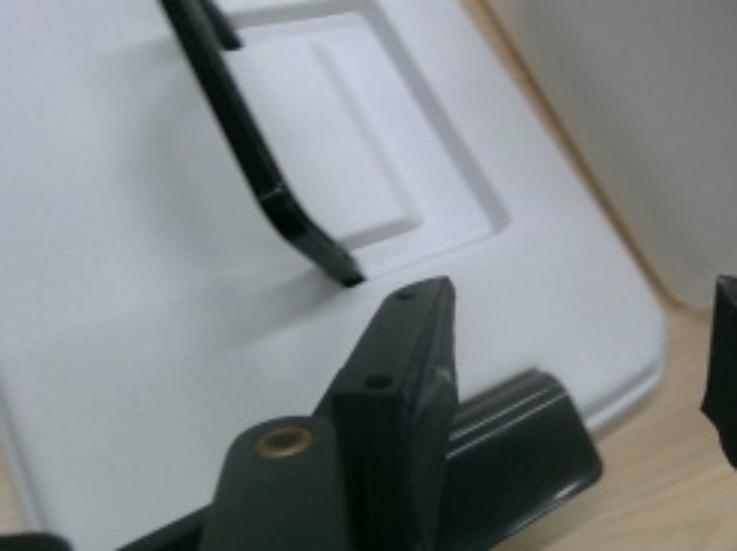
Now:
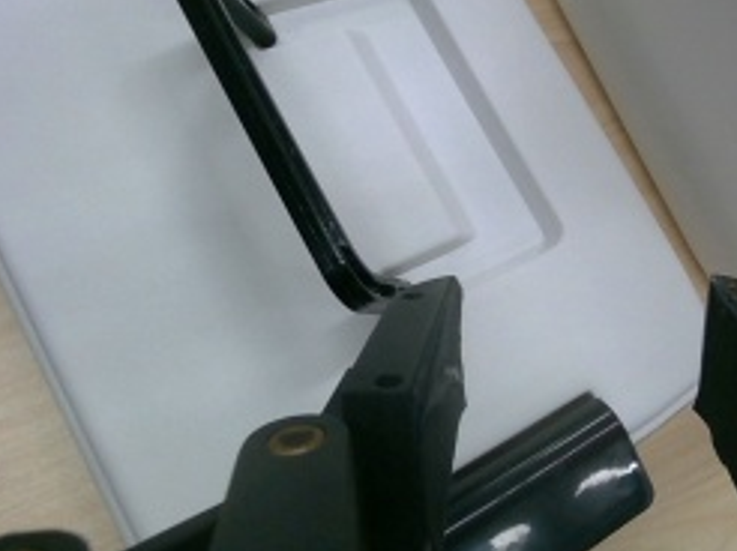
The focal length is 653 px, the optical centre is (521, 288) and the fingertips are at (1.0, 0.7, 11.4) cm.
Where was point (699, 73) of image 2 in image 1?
[639, 74]
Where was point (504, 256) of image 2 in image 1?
[454, 241]
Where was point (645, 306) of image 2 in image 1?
[596, 293]
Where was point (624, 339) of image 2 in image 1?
[574, 323]
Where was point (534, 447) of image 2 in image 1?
[473, 413]
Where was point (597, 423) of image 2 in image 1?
[542, 391]
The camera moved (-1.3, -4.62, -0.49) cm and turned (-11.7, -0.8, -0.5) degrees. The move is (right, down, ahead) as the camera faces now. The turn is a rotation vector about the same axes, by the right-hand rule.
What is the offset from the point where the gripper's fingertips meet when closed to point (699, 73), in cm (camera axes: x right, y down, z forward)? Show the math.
In image 1: (639, 74)
Lens distortion: small
With the camera's turn undone = (639, 74) rotated by (11.7, 0.8, 0.5) degrees = (663, -86)
Disparity in y = -86 − 73 = -159 px
Pixels from centre = -86 − 288 = -374 px
Depth = (focal length × move down − pixels from centre × move ahead) / disparity = (653 × (-4.62) − (-374) × (-0.49)) / (-159) = (-3016.86 − 183.26) / (-159) = -3200.12 / (-159) = 20.1 cm
Right of the camera = (x − centre x) × depth / focal length = (699 − 521) × 20.1 / 653 = 5.5 cm
Down from the camera = (y − centre y) × depth / focal length = (73 − 288) × 20.1 / 653 = -6.6 cm
Offset = (right, down, depth) − fingertips = (5.5, -6.6, 20.1) − (1.0, 0.7, 11.4) = (4.5, -7.3, 8.7) cm
Between the fingers? no
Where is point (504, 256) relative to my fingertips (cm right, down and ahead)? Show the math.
In image 1: (454, 241)
Lens distortion: small
With the camera's turn undone = (454, 241) rotated by (11.7, 0.8, 0.5) degrees = (462, 103)
Disparity in y = 103 − 256 = -153 px
Pixels from centre = 103 − 288 = -185 px
Depth = (focal length × move down − pixels from centre × move ahead) / disparity = (653 × (-4.62) − (-185) × (-0.49)) / (-153) = (-3016.86 − 90.65) / (-153) = -3107.51 / (-153) = 20.3 cm
Right of the camera = (x − centre x) × depth / focal length = (504 − 521) × 20.3 / 653 = -0.5 cm
Down from the camera = (y − centre y) × depth / focal length = (256 − 288) × 20.3 / 653 = -1.0 cm
Offset = (right, down, depth) − fingertips = (-0.5, -1.0, 20.3) − (1.0, 0.7, 11.4) = (-1.5, -1.7, 8.9) cm
Between the fingers? no
